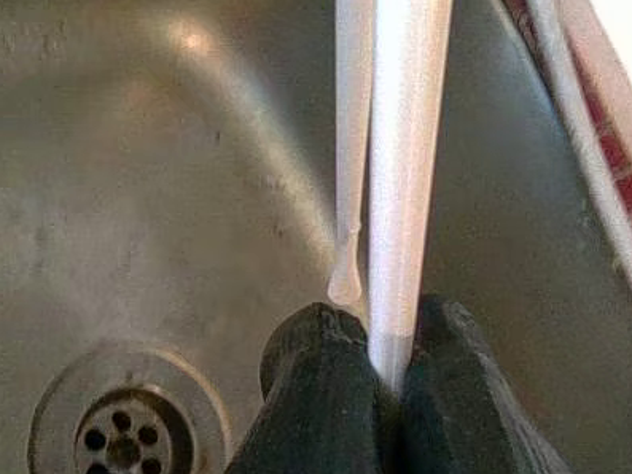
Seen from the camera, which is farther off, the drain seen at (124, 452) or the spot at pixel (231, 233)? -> the spot at pixel (231, 233)
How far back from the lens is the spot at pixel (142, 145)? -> 12 in
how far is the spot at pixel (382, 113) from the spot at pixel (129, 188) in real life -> 9 in
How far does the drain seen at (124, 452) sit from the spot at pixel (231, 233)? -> 4 in
